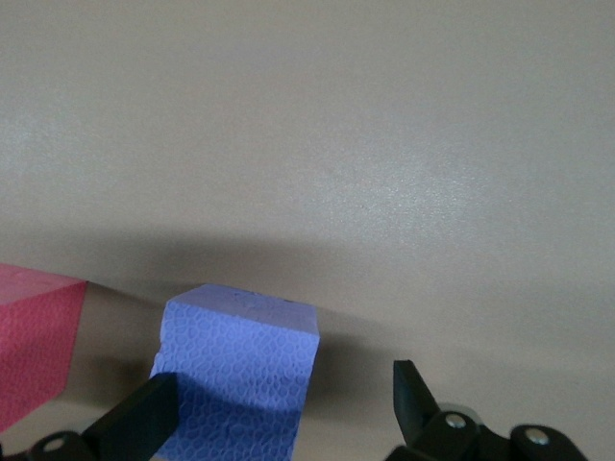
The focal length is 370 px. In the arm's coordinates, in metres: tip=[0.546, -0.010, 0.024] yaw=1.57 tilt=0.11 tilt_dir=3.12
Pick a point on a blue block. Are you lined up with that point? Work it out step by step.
Blue block: pixel (240, 348)
Spot straight below the gripper: (285, 367)
Gap right in the picture ≈ -0.016 m
Gap up in the picture ≈ 0.016 m
Picture right, in the arm's axes = (cos(yaw), sin(yaw)) = (cos(1.57), sin(1.57)) = (0.001, 1.000)
Picture up, in the arm's axes = (-sin(yaw), cos(yaw)) = (-1.000, 0.001)
Move = gap right × picture right + gap up × picture up = -0.016 × (0.001, 1.000) + 0.016 × (-1.000, 0.001) = (-0.016, -0.016) m
Goal = tip + move = (0.546, -0.010) + (-0.016, -0.016) = (0.530, -0.026) m
Length of the move = √((-0.016)² + (-0.016)²) = 0.023 m
Lined up (within 0.02 m)? 0.023 ≥ 0.02, so no
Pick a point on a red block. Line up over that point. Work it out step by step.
Red block: pixel (41, 303)
Spot straight below the gripper: (285, 367)
Gap right in the picture ≈ -0.107 m
Gap up in the picture ≈ 0.030 m
Picture right, in the arm's axes = (cos(yaw), sin(yaw)) = (cos(1.57), sin(1.57)) = (0.001, 1.000)
Picture up, in the arm's axes = (-sin(yaw), cos(yaw)) = (-1.000, 0.001)
Move = gap right × picture right + gap up × picture up = -0.107 × (0.001, 1.000) + 0.030 × (-1.000, 0.001) = (-0.030, -0.107) m
Goal = tip + move = (0.546, -0.010) + (-0.030, -0.107) = (0.516, -0.117) m
Length of the move = √((-0.030)² + (-0.107)²) = 0.111 m
Lined up already (within 0.02 m)? 0.111 ≥ 0.02, so no
